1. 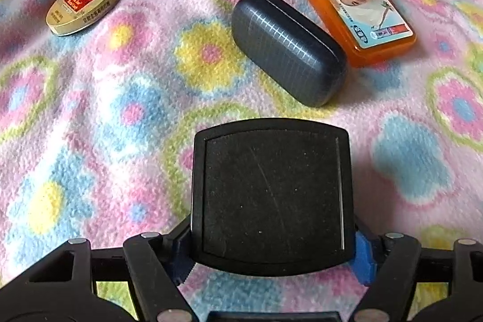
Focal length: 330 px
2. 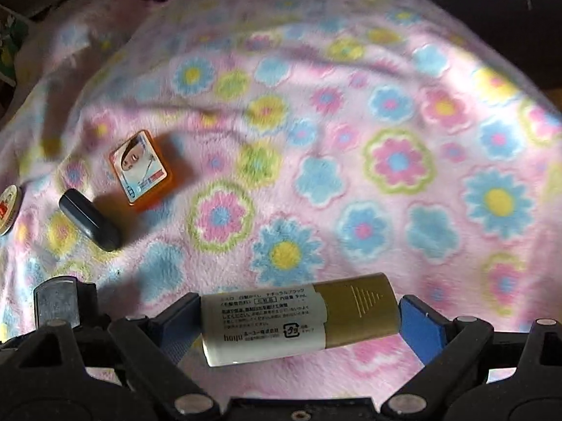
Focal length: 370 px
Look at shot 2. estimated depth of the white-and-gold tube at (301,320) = 126 mm.
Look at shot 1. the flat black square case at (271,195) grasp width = 62 mm.
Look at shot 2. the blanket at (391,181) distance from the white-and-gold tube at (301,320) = 225 mm.
